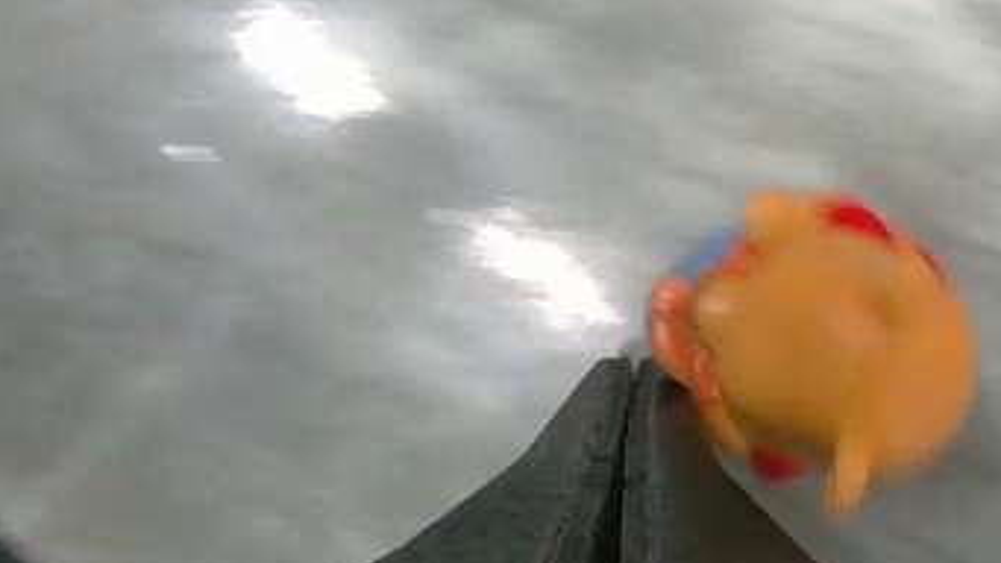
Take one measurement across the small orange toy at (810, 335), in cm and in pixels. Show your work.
Actual size: about 3.6 cm
Edge pixels: (719, 237), (925, 458)
Size in the image = sqrt((925 - 719)^2 + (458 - 237)^2) = 302 px
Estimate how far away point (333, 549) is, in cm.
16.0
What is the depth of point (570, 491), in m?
0.098
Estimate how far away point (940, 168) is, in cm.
14.5
